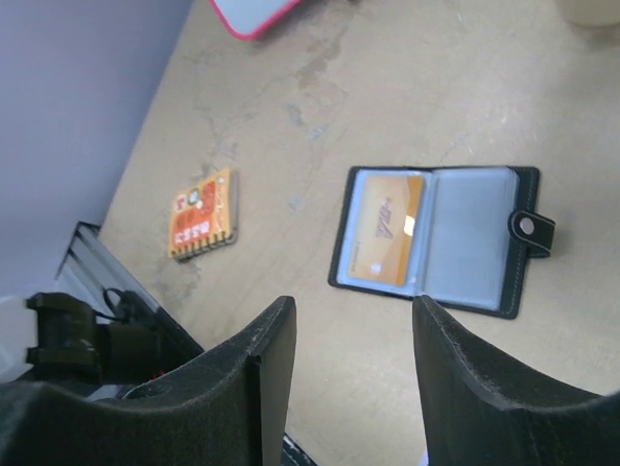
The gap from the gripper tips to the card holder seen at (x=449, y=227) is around 0.19 m.
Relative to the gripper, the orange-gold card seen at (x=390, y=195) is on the right.
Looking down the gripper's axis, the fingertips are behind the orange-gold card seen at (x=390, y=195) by 0.18 m.
